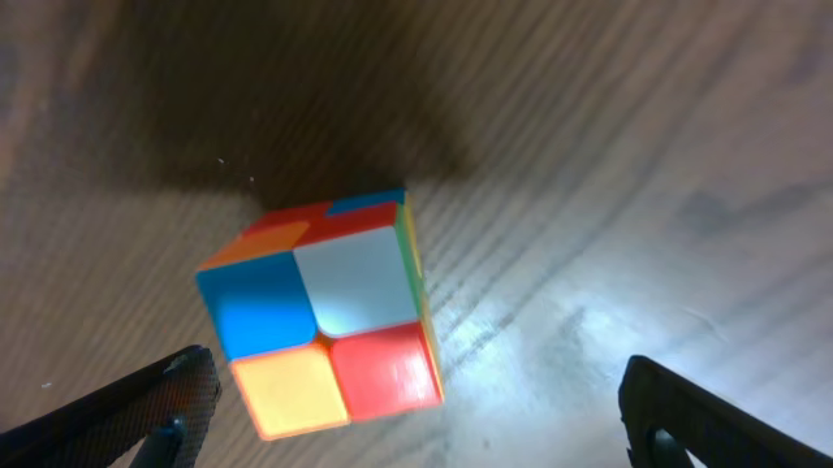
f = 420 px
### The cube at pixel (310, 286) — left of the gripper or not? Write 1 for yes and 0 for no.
1

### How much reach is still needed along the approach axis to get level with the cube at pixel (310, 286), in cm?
1.2 cm or so.

